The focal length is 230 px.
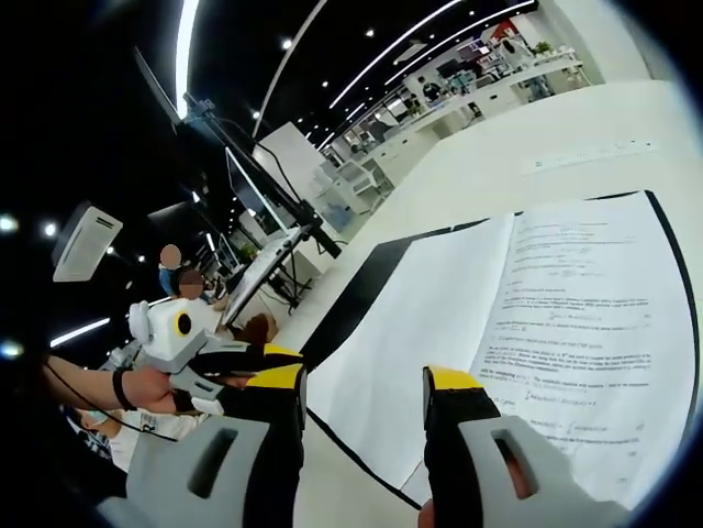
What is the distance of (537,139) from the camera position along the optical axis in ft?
1.056

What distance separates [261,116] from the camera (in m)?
3.229

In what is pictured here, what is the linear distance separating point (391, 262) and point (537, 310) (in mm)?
263

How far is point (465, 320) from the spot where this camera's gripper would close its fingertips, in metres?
0.111

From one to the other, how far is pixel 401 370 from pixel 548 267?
16.4 centimetres

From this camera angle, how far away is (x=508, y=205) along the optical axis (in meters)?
0.267

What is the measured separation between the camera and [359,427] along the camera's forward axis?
6.96 inches

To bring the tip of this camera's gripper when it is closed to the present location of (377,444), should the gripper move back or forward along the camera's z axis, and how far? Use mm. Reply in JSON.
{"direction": "forward", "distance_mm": 24}

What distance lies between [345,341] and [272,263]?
253 mm

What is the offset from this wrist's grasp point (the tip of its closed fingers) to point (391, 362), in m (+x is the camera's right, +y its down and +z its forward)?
(0.027, 0.031, 0.091)

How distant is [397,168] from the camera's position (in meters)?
2.601

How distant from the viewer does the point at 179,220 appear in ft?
4.216

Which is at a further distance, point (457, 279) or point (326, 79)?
point (326, 79)

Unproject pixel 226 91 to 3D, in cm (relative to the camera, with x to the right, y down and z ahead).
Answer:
(-196.2, -259.9, 222.7)

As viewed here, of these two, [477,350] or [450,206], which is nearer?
[477,350]

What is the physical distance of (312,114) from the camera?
454.5 centimetres

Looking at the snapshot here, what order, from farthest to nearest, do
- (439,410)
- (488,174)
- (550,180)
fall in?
(488,174) → (550,180) → (439,410)

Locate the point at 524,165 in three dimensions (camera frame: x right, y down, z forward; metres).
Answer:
(0.282, -0.178, 0.298)

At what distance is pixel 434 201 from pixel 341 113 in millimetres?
5591

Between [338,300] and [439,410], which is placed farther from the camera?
[338,300]

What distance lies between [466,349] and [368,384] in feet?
0.342

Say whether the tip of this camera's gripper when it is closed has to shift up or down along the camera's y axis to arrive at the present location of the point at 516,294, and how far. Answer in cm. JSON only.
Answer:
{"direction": "up", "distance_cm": 4.1}

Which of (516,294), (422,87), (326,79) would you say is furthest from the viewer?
(422,87)

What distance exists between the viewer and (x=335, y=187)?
11.491 feet

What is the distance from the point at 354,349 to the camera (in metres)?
0.277

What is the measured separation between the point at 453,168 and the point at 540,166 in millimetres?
275

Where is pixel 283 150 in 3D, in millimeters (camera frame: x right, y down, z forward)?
(-1549, -2405, 4082)
